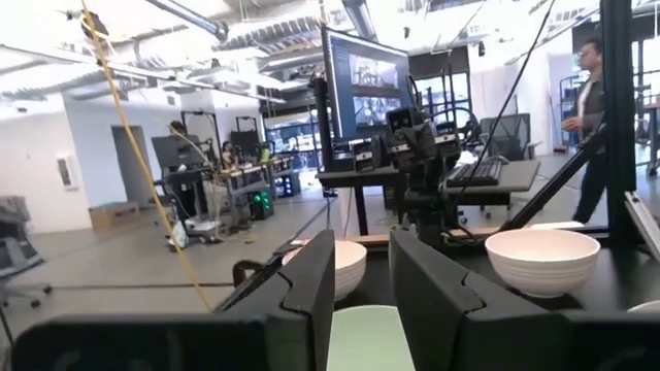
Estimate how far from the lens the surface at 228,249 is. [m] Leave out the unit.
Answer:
3.410
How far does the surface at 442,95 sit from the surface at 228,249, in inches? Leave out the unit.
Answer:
129.7
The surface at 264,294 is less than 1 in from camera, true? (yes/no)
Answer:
No
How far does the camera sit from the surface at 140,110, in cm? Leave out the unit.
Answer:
482.0
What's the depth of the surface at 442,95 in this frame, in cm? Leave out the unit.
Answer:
441.2
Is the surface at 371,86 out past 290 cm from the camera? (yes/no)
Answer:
No
